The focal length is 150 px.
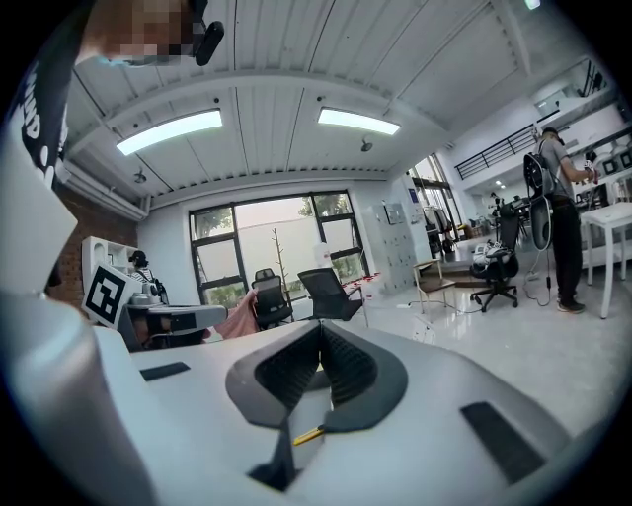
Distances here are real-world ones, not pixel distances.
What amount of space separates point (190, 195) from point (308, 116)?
2495mm

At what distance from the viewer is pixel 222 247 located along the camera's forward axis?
8.736 ft

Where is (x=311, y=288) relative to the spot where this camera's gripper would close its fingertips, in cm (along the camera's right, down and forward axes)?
(-8.1, 38.6, 155.5)

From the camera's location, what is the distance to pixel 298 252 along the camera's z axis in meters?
3.108

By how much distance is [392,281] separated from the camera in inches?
107.46

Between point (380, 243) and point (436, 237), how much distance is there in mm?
2291

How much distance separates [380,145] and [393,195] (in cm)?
152.6

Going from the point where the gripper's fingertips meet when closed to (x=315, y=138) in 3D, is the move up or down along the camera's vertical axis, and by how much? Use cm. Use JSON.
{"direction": "up", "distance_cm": 183.3}

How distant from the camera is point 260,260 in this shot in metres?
2.831

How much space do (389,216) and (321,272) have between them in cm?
222.6

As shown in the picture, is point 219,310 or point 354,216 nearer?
point 219,310

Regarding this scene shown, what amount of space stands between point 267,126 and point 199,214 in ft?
7.362

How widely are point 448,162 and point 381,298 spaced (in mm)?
5282

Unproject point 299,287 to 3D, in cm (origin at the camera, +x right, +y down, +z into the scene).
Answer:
(-40.8, 78.5, 304.1)

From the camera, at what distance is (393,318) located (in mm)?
1881

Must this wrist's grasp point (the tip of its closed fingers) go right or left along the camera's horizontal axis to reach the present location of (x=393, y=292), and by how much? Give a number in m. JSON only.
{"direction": "right", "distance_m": 1.477}

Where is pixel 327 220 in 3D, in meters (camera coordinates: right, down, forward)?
(0.184, -0.653, 3.366)

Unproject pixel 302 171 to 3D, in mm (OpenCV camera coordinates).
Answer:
(-345, -1619, 2886)

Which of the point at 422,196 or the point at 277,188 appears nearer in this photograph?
the point at 277,188

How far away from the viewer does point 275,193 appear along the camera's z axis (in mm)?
2990

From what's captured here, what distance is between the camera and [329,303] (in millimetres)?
1605

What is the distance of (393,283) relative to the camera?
273.0 centimetres

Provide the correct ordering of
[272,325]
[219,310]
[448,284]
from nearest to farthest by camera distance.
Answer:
[219,310]
[448,284]
[272,325]

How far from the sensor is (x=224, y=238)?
8.795ft

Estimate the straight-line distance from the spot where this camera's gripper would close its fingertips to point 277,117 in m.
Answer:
2.309

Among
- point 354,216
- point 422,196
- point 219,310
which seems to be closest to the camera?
point 219,310

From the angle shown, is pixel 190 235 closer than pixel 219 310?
No
